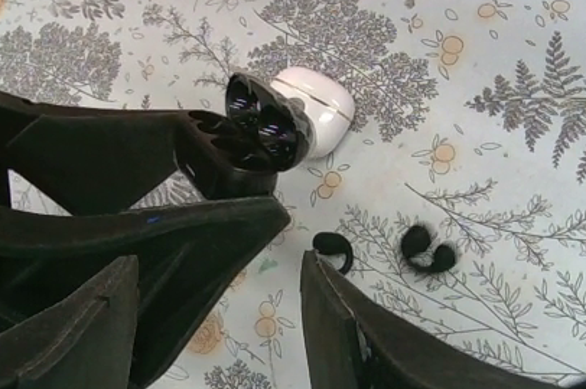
Measure the gap from the fingertips to the black earbud @ column 417, row 238. I need it in inches. A rough figure will do. Just the number.
Answer:
7
From the tips of the fingers, how far forward along the approach axis is the charging case @ column 312, row 91? I need it in inches. A rough figure will do. Just the number.
Answer:
6
left or right of the gripper, the charging case @ column 312, row 91?
Answer:
right
